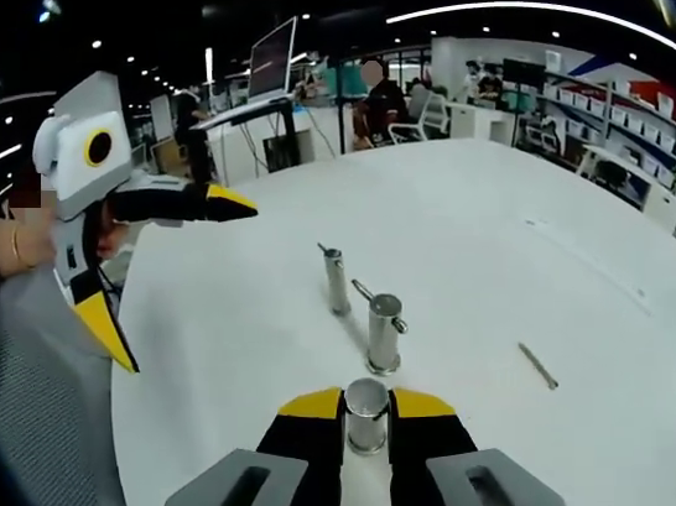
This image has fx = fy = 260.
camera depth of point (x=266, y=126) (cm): 177.9
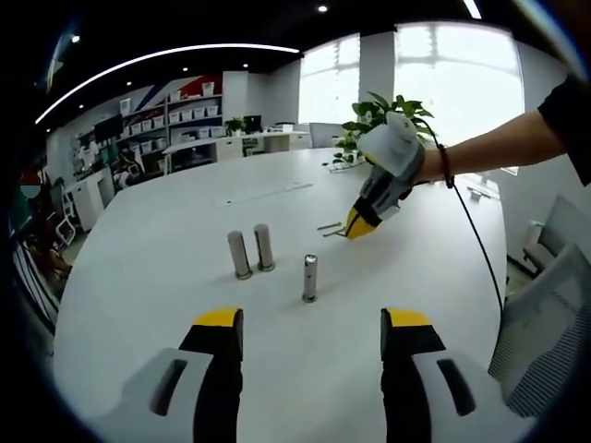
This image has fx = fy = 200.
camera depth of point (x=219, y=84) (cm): 390.4
